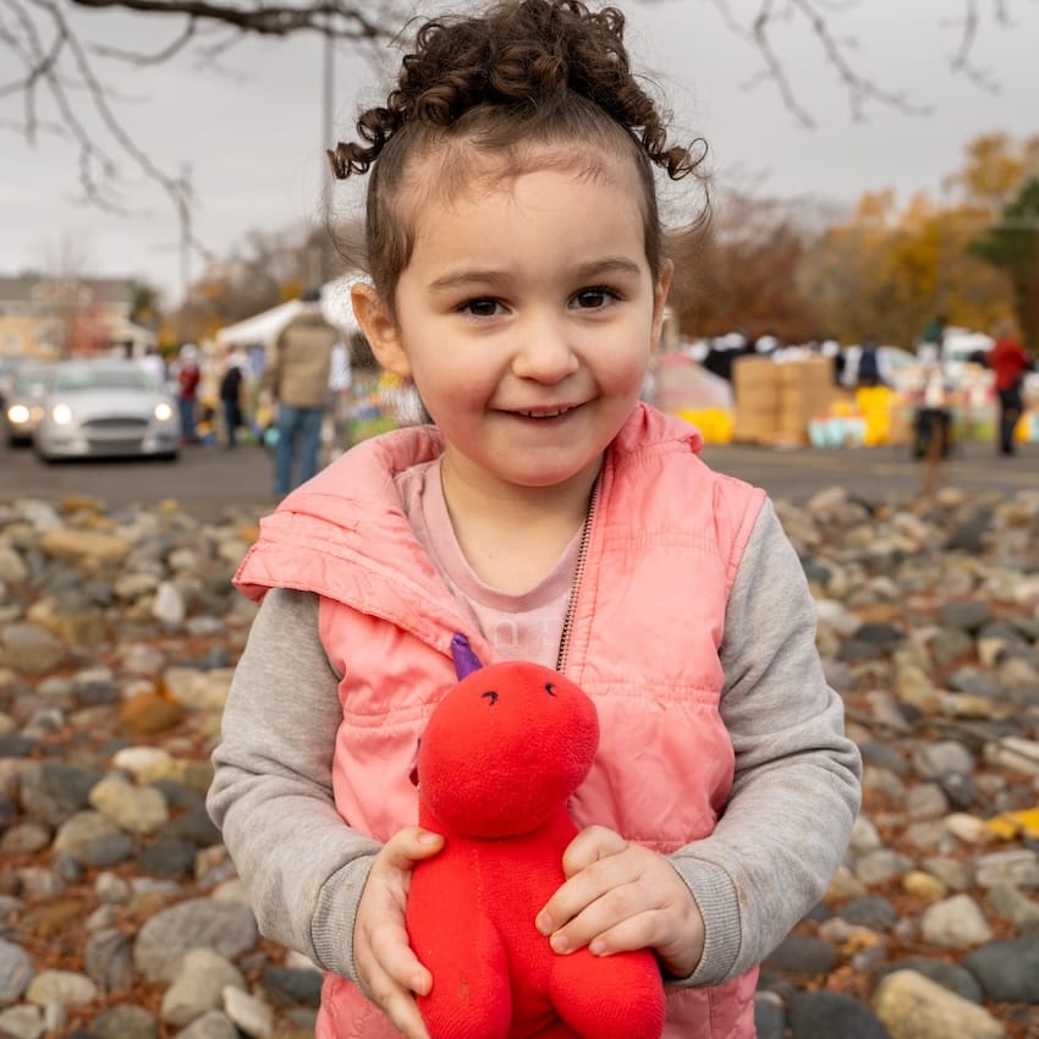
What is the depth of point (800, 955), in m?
2.482
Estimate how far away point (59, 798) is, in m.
3.180
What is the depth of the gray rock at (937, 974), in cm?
239.1
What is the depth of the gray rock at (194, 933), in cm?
253.7
